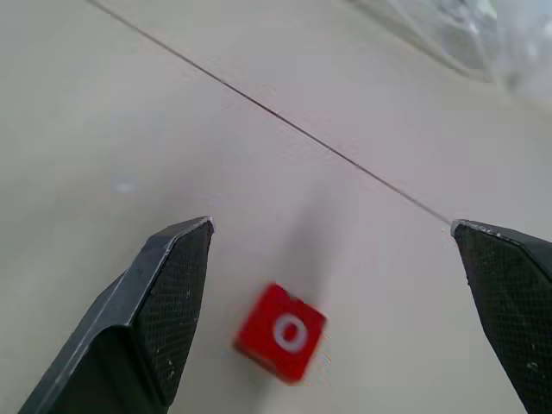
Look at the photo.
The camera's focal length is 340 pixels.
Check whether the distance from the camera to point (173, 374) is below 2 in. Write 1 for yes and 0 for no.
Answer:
0
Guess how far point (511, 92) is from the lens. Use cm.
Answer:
31.4 cm
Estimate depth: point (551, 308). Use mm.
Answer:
62 mm
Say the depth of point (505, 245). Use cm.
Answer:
7.4 cm
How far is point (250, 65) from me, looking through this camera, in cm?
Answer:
22.5 cm
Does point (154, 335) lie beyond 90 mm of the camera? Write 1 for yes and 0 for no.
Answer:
0
